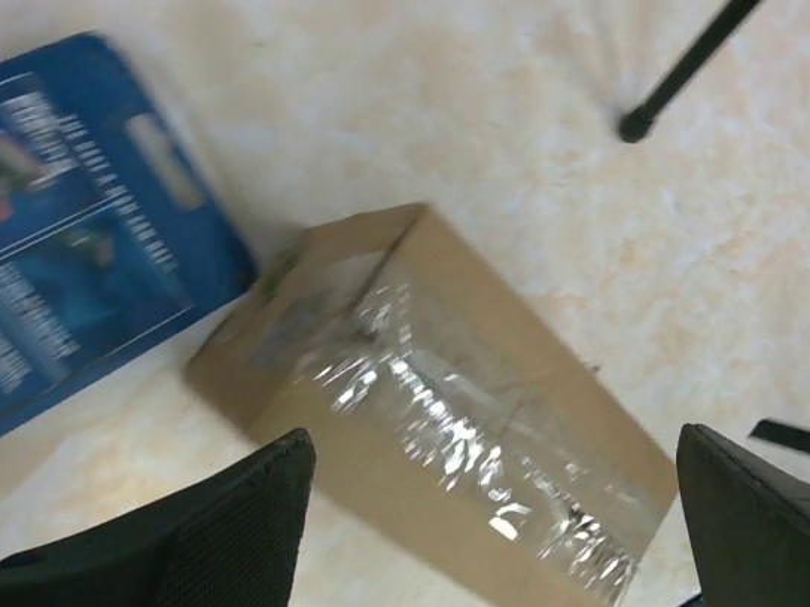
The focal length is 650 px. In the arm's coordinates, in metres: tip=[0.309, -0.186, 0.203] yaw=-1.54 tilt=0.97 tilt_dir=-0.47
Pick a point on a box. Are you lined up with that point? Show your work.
Box: at (380, 348)
Going straight down, the gripper lands at: (382, 408)
Gap right in the picture: about -0.001 m
Gap up in the picture: about 0.019 m
Picture right, in the arm's axes = (cos(yaw), sin(yaw)) = (cos(-1.54), sin(-1.54)) = (0.031, -1.000)
Picture up, in the arm's axes = (-sin(yaw), cos(yaw)) = (1.000, 0.031)
Move = gap right * picture right + gap up * picture up = -0.001 * (0.031, -1.000) + 0.019 * (1.000, 0.031) = (0.019, 0.002) m
Target = tip + move = (0.309, -0.186) + (0.019, 0.002) = (0.328, -0.184) m
Length of the move = sqrt(0.019^2 + 0.002^2) = 0.019 m
Lined up (within 0.02 m)? 0.019 < 0.02, so yes
